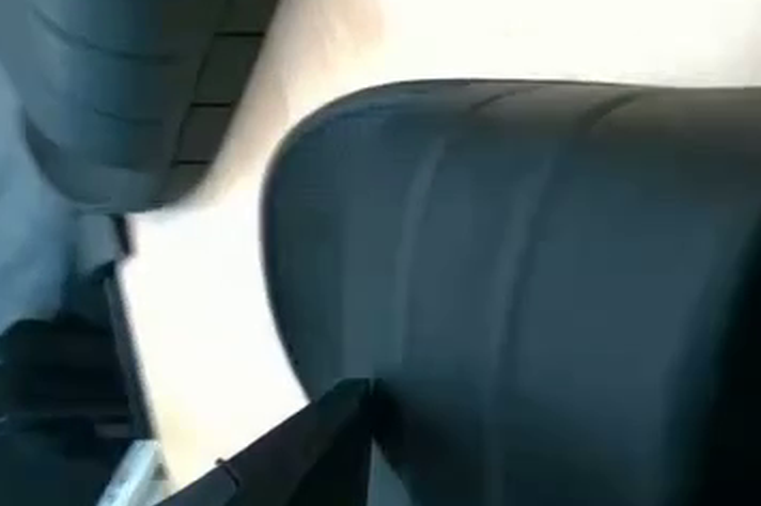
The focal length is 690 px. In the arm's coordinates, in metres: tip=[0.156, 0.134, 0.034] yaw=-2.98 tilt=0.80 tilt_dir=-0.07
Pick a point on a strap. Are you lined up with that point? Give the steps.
Strap: at (458, 370)
Where the gripper would land if it went straight down: (508, 403)
Offset right in the picture ~ 0.004 m
Offset up in the picture ~ 0.010 m
Picture right, in the arm's axes = (cos(yaw), sin(yaw)) = (cos(-2.98), sin(-2.98)) = (-0.987, -0.161)
Picture up, in the arm's axes = (-sin(yaw), cos(yaw)) = (0.161, -0.987)
Move = offset right * picture right + offset up * picture up = 0.004 * (-0.987, -0.161) + 0.010 * (0.161, -0.987) = (-0.002, -0.011) m
Goal = tip + move = (0.156, 0.134) + (-0.002, -0.011) = (0.154, 0.123) m
Length of the move = sqrt((-0.002)**2 + (-0.011)**2) = 0.011 m
Lined up (within 0.02 m)? 0.011 < 0.02, so yes
